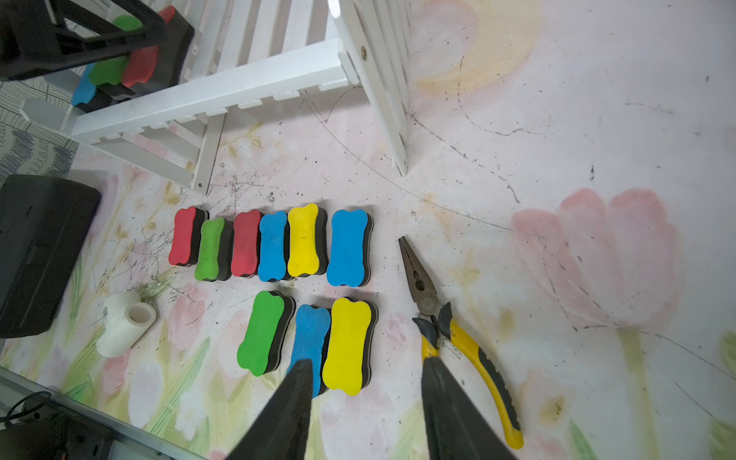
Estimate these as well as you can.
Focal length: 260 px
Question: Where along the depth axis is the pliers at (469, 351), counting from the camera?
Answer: Approx. 7.8 inches

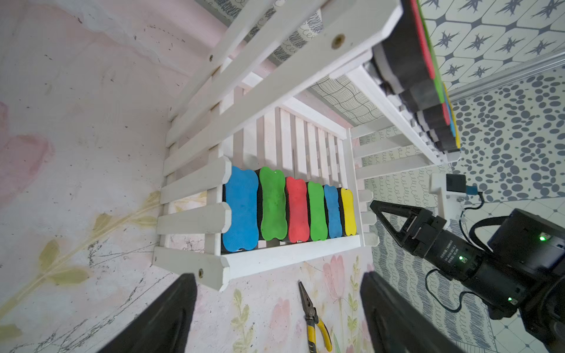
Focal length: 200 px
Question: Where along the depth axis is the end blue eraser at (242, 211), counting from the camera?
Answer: Approx. 7.1 inches

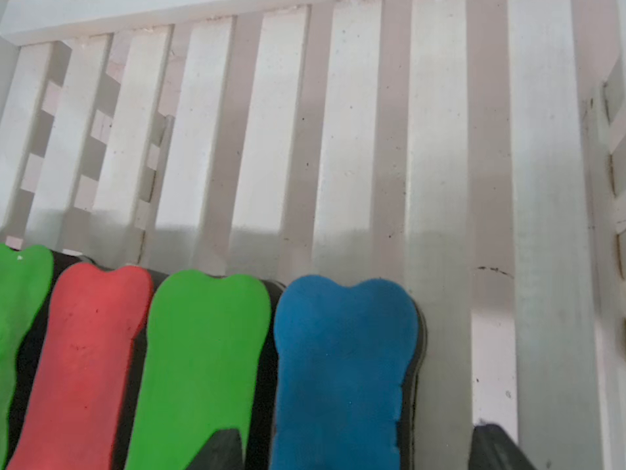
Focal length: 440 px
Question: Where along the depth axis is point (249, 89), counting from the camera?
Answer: Approx. 6.7 inches

